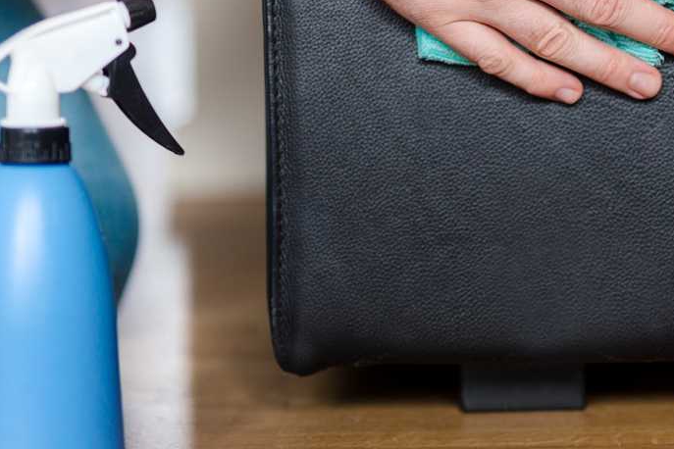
Can you estimate how long the black plastic sofa foot at 521,387 is? No need to be exact.
Answer:
6 cm
Out of the black plastic sofa foot at 521,387 and the spray bottle nozzle at 74,67, which is closer in?
Answer:
the spray bottle nozzle
For the log: distance between the black plastic sofa foot at 521,387 and the spray bottle nozzle at 74,67? No need to be exact.
Answer:
30 cm
